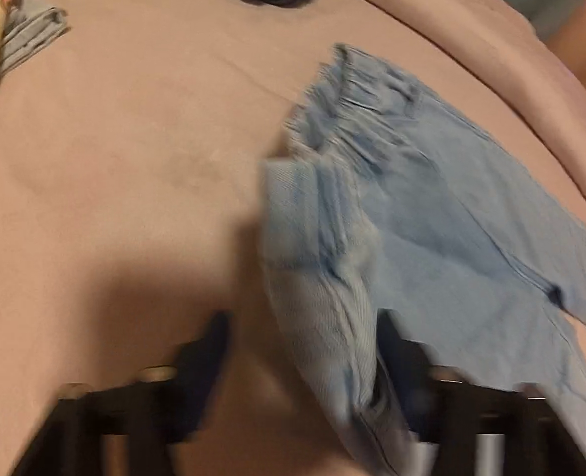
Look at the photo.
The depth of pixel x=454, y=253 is 7 inches.
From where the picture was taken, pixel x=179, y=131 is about 6 inches away.
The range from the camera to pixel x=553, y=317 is 8 inches.
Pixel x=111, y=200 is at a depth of 5 inches.
